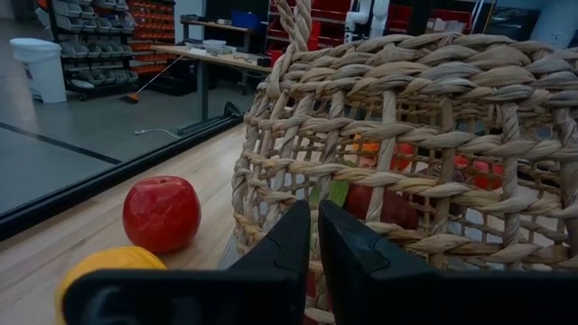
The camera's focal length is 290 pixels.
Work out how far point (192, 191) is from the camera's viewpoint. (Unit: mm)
322 millimetres
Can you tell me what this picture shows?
A dark gripper is in front of a large woven basket with colourful items inside, on a pale wooden surface with a shiny red apple-like object and something yellow beside it, in a workshop-like room with shelves of bins.
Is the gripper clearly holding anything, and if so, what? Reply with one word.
Nothing
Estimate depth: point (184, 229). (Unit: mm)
308 millimetres
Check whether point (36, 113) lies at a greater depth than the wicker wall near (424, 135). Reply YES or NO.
YES
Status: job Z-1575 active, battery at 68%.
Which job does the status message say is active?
The active job is Z-1575.
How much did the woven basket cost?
I can't tell the basket's price from the photo.
